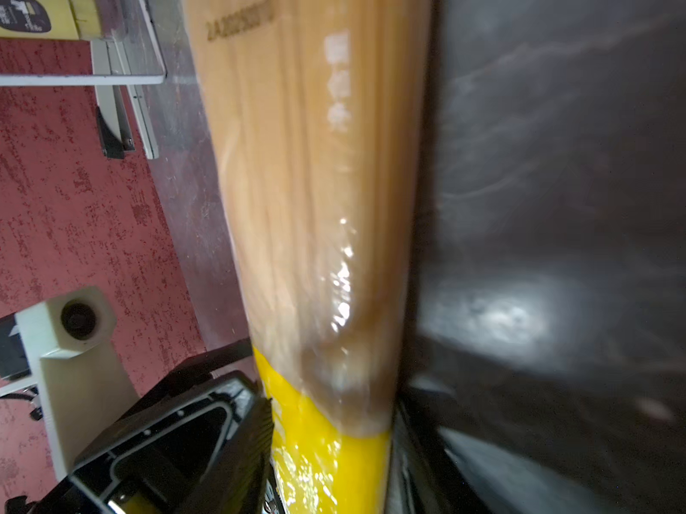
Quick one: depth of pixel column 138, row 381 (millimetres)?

579 mm

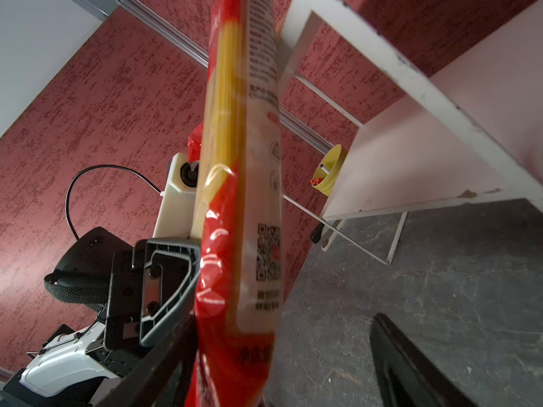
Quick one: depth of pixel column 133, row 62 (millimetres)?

763 mm

